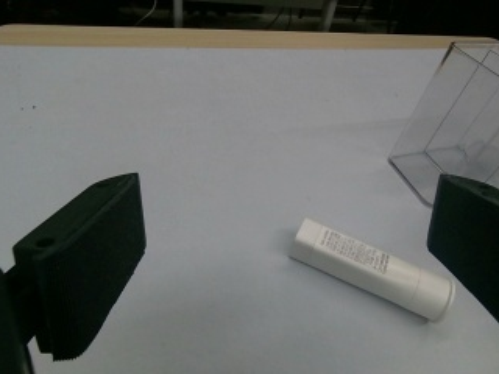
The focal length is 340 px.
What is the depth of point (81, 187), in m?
0.223
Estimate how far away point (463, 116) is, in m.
0.226
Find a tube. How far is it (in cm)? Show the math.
Location: (370, 267)
Endpoints: (297, 235), (449, 304)
Apparent span = sqrt((449 - 297)**2 + (304 - 235)**2) = 167 px
True span ~ 9.0 cm
Distance = focal length * true span / apparent span = 340 * 9.0 / 167 = 18.3 cm
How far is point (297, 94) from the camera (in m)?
0.345
